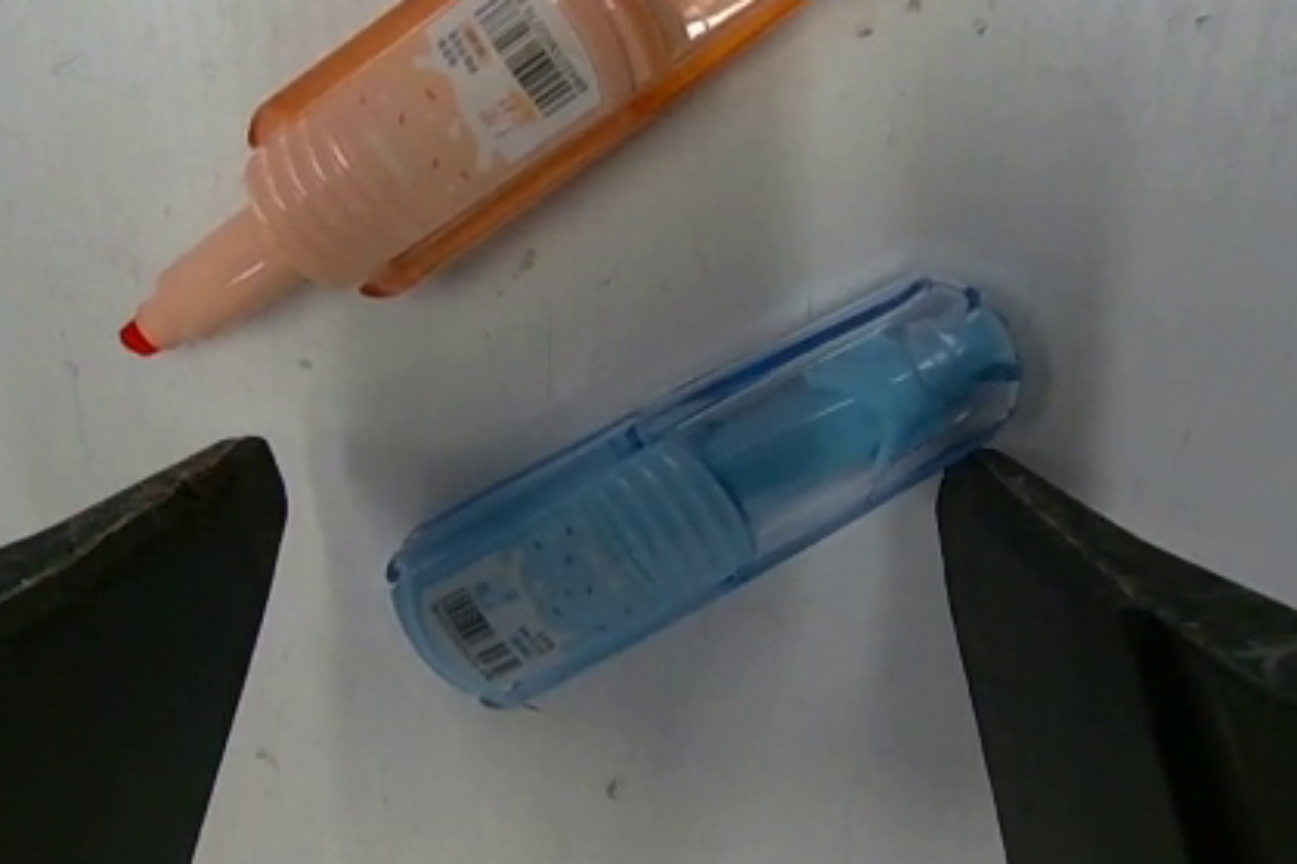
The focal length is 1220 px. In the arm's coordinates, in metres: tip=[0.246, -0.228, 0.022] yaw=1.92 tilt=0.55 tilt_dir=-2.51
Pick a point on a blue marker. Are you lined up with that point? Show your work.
Blue marker: at (605, 543)
Where the gripper would land: (604, 476)
Offset right in the picture ≈ 0.002 m
Offset up in the picture ≈ -0.007 m
Picture right, in the arm's axes = (cos(yaw), sin(yaw)) = (cos(1.92), sin(1.92)) = (-0.342, 0.940)
Picture up, in the arm's axes = (-sin(yaw), cos(yaw)) = (-0.940, -0.342)
Move = offset right × picture right + offset up × picture up = 0.002 × (-0.342, 0.940) + (-0.007) × (-0.940, -0.342) = (0.006, 0.004) m
New position = tip + move = (0.246, -0.228) + (0.006, 0.004) = (0.252, -0.224) m
Length of the move = √(0.006² + 0.004²) = 0.007 m
Lined up (within 0.02 m)? 0.007 < 0.02, so yes
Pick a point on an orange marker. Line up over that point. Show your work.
Orange marker: at (518, 66)
Where the gripper would land: (604, 476)
Offset right in the picture ≈ -0.006 m
Offset up in the picture ≈ 0.050 m
Picture right, in the arm's axes = (cos(yaw), sin(yaw)) = (cos(1.92), sin(1.92)) = (-0.342, 0.940)
Picture up, in the arm's axes = (-sin(yaw), cos(yaw)) = (-0.940, -0.342)
Move = offset right × picture right + offset up × picture up = -0.006 × (-0.342, 0.940) + 0.050 × (-0.940, -0.342) = (-0.045, -0.023) m
New position = tip + move = (0.246, -0.228) + (-0.045, -0.023) = (0.201, -0.251) m
Length of the move = √((-0.045)² + (-0.023)²) = 0.051 m
Already lined up (within 0.02 m)? 0.051 ≥ 0.02, so no
